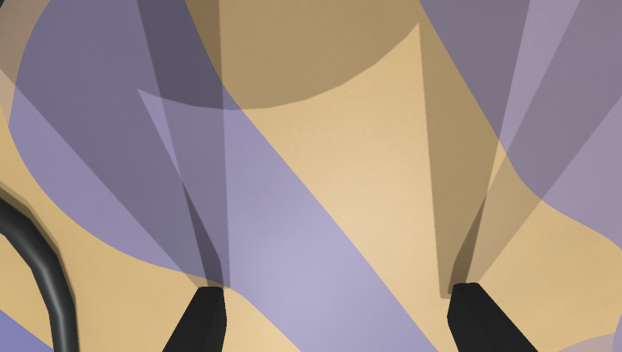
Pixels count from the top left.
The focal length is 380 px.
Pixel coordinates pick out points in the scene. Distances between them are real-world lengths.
**Give me the direct distance from pixel (160,292) to pixel (126,249).**
1.8 cm.

**Give me the direct distance from pixel (59,216) to pixel (266,312).**
6.5 cm.

**Give me the direct distance from pixel (77,212) to pixel (99,327).**
4.5 cm.

**What is the depth value of pixel (59,216)?**
10.3 cm.

**how far away is pixel (99,327) from the camera in this shot**
12.3 cm.

